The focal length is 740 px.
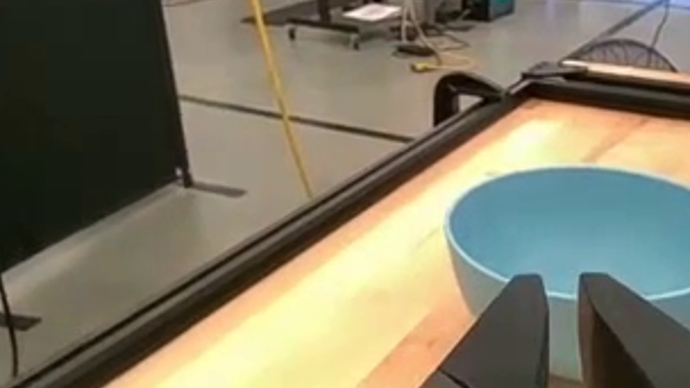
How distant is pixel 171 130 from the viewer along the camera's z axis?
265.8cm

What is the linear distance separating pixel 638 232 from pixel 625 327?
0.342m

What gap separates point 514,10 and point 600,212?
14.360ft

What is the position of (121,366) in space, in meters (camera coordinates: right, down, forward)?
(-0.111, 0.088, 0.408)

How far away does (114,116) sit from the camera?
8.134 feet

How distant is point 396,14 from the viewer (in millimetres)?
4235

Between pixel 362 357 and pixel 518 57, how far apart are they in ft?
10.947

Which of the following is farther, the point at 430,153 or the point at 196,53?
the point at 196,53

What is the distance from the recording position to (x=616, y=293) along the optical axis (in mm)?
92

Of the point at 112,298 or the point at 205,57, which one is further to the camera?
the point at 205,57

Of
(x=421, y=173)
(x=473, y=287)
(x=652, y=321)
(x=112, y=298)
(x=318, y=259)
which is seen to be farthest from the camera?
(x=112, y=298)

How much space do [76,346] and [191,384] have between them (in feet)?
0.200

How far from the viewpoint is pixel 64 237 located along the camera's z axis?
2.398 metres

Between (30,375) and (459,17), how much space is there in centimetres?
433.6

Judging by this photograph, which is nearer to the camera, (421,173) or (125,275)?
(421,173)

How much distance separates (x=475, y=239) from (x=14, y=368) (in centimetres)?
170.6

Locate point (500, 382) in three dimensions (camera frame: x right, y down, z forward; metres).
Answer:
(0.015, 0.018, 0.070)

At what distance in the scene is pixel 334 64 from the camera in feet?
12.958

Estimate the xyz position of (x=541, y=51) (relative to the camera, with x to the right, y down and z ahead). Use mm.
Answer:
(1004, -732, 3629)

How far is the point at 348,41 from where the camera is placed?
171.81 inches

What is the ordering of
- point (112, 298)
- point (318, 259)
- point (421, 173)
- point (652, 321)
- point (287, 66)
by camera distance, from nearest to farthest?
point (652, 321) < point (318, 259) < point (421, 173) < point (112, 298) < point (287, 66)

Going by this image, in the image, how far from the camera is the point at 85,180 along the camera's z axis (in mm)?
2435

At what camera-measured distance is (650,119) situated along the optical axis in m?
0.705
